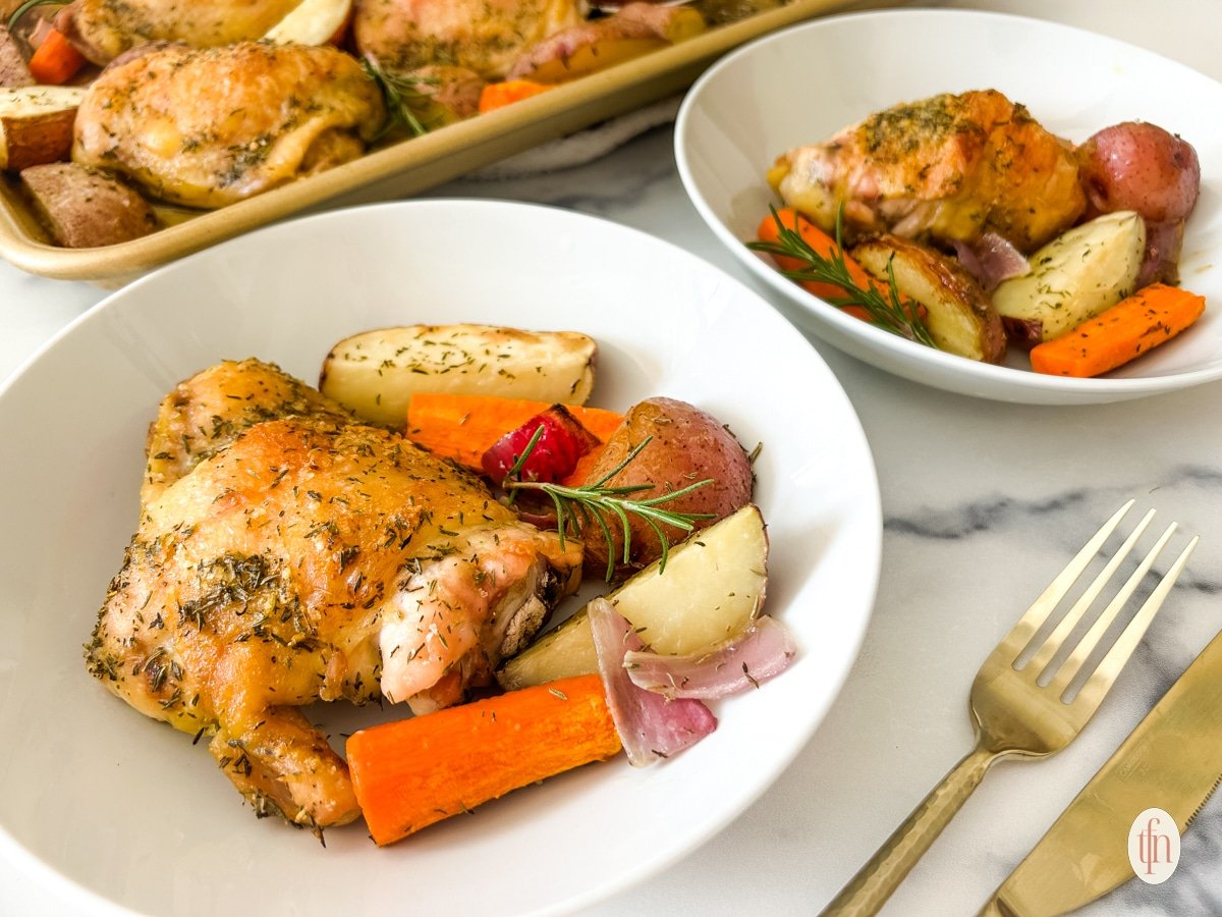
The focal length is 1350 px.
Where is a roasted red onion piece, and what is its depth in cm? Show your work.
Pixel: (636, 703)
Edge pixels: (588, 606), (676, 752)
Size in the image = sqrt((676 - 588)^2 + (752 - 606)^2) = 170 px
True size: about 3.6 cm
Depth = focal length * true size / size in the image = 1350 * 3.6 / 170 = 28.6 cm
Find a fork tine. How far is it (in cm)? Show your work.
Pixel: (1129, 631)
Edge pixels: (1073, 702), (1196, 536)
Size in the image = sqrt((1196 - 1073)^2 + (702 - 536)^2) = 207 px
True size: about 4.8 cm
Depth = focal length * true size / size in the image = 1350 * 4.8 / 207 = 31.3 cm
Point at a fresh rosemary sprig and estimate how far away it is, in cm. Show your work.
Pixel: (607, 503)
Edge pixels: (505, 479), (713, 516)
Size in the image = sqrt((713 - 505)^2 + (516 - 479)^2) = 211 px
True size: about 5.0 cm
Depth = focal length * true size / size in the image = 1350 * 5.0 / 211 = 32.0 cm
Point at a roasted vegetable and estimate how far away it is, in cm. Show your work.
Pixel: (454, 366)
Edge pixels: (320, 373), (594, 359)
Size in the image = sqrt((594 - 320)^2 + (373 - 359)^2) = 274 px
True size: about 7.5 cm
Depth = focal length * true size / size in the image = 1350 * 7.5 / 274 = 37.0 cm
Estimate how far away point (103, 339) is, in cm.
35.6
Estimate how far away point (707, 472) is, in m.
0.327
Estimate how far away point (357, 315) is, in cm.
39.4
